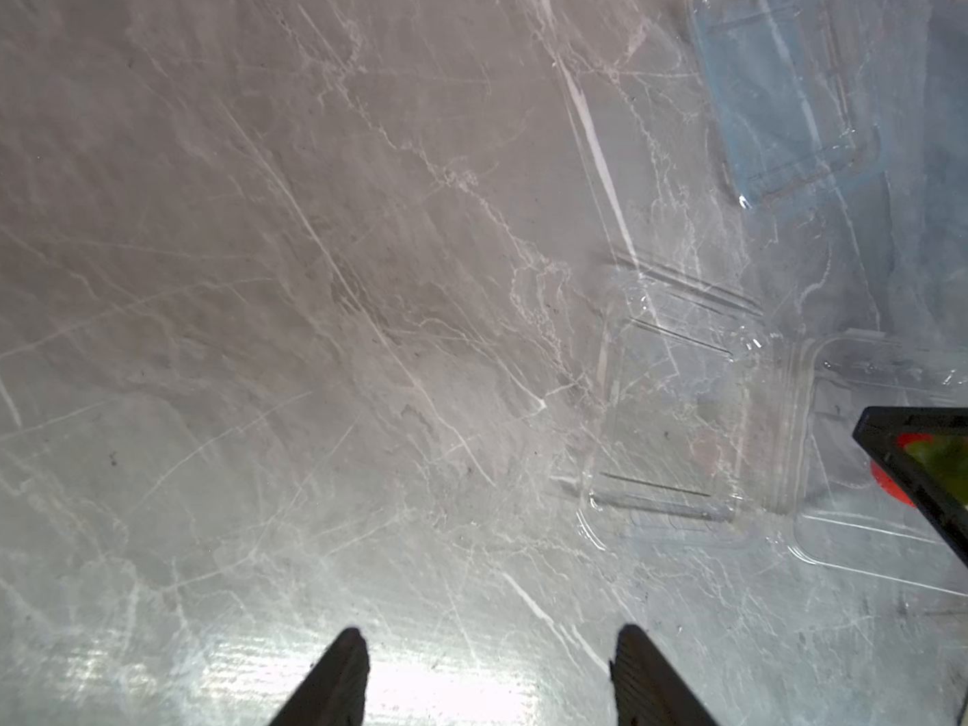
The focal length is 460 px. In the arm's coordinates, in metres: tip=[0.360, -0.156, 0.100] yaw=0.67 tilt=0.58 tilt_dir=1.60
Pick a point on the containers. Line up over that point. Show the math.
Containers: at (670, 428)
Going straight down, the gripper lands at: (415, 529)
Gap right in the picture ≈ 0.118 m
Gap up in the picture ≈ 0.033 m
Picture right, in the arm's axes = (cos(yaw), sin(yaw)) = (cos(0.67), sin(0.67)) = (0.784, 0.621)
Picture up, in the arm's axes = (-sin(yaw), cos(yaw)) = (-0.621, 0.784)
Move = gap right · picture right + gap up · picture up = 0.118 · (0.784, 0.621) + 0.033 · (-0.621, 0.784) = (0.072, 0.099) m
New position = tip + move = (0.360, -0.156) + (0.072, 0.099) = (0.432, -0.057) m
Distance to move = √(0.072² + 0.099²) = 0.122 m
Lined up to begin with (within 0.02 m)? 0.122 ≥ 0.02, so no
